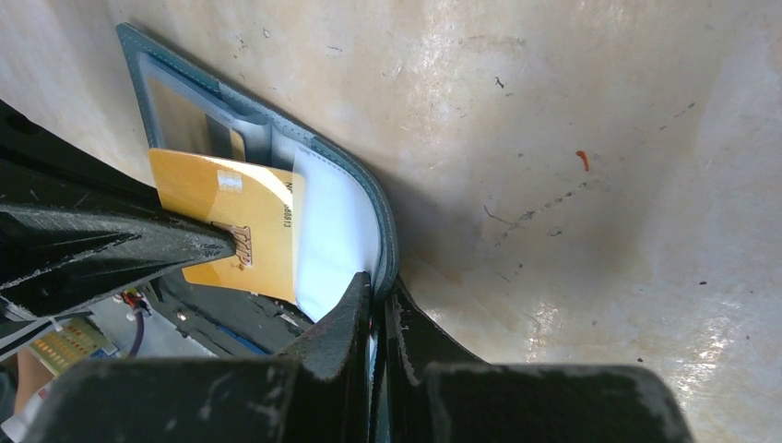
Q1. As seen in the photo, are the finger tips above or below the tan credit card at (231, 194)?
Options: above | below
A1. below

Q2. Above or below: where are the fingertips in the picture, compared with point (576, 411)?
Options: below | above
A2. above

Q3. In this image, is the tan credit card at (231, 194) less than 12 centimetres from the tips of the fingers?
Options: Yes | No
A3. Yes

